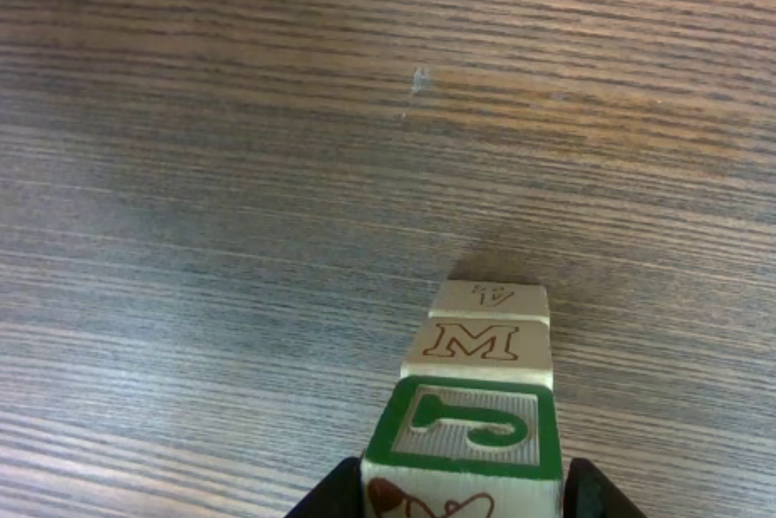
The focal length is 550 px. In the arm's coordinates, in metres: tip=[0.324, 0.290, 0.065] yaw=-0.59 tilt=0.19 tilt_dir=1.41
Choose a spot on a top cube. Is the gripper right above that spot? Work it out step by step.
Top cube: pixel (465, 424)
Where the gripper would land: (466, 484)
Gap right in the picture ≈ 0.000 m
Gap up in the picture ≈ 0.013 m
Picture right, in the arm's axes = (cos(yaw), sin(yaw)) = (cos(-0.59), sin(-0.59)) = (0.831, -0.556)
Picture up, in the arm's axes = (-sin(yaw), cos(yaw)) = (0.556, 0.831)
Move = gap right * picture right + gap up * picture up = 0.000 * (0.831, -0.556) + 0.013 * (0.556, 0.831) = (0.007, 0.011) m
New position = tip + move = (0.324, 0.290) + (0.007, 0.011) = (0.331, 0.301) m
Distance to move = sqrt(0.007^2 + 0.011^2) = 0.013 m
Lined up (within 0.02 m)? 0.013 < 0.02, so yes
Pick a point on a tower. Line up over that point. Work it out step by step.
Tower: pixel (481, 341)
Where the gripper would land: (466, 484)
Gap right in the picture ≈ 0.001 m
Gap up in the picture ≈ 0.016 m
Picture right, in the arm's axes = (cos(yaw), sin(yaw)) = (cos(-0.59), sin(-0.59)) = (0.831, -0.556)
Picture up, in the arm's axes = (-sin(yaw), cos(yaw)) = (0.556, 0.831)
Move = gap right * picture right + gap up * picture up = 0.001 * (0.831, -0.556) + 0.016 * (0.556, 0.831) = (0.010, 0.013) m
New position = tip + move = (0.324, 0.290) + (0.010, 0.013) = (0.334, 0.303) m
Distance to move = sqrt(0.010^2 + 0.013^2) = 0.016 m
Lined up before moving (within 0.02 m)? 0.016 < 0.02, so yes
